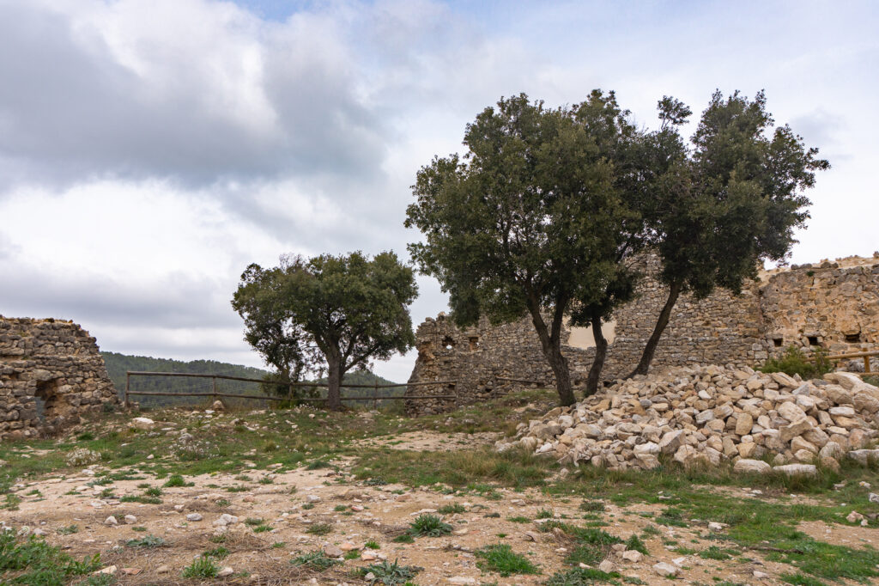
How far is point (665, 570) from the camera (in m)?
5.141
